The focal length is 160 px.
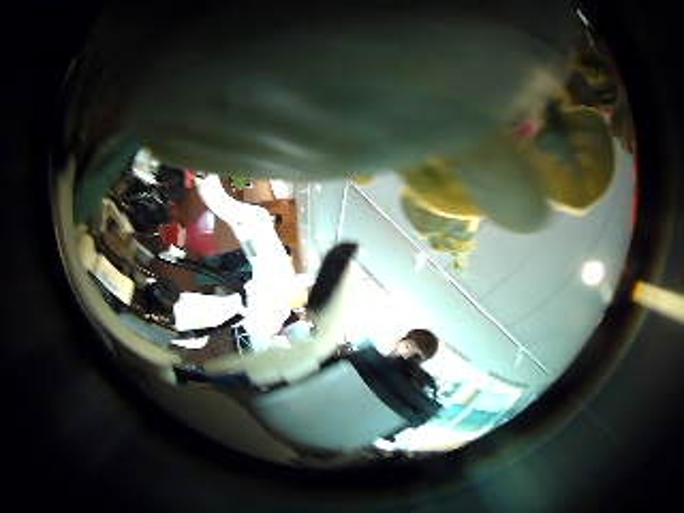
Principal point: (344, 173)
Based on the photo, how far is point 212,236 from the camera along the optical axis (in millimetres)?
1142

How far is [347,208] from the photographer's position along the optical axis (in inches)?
130.57

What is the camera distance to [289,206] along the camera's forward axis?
6482 millimetres
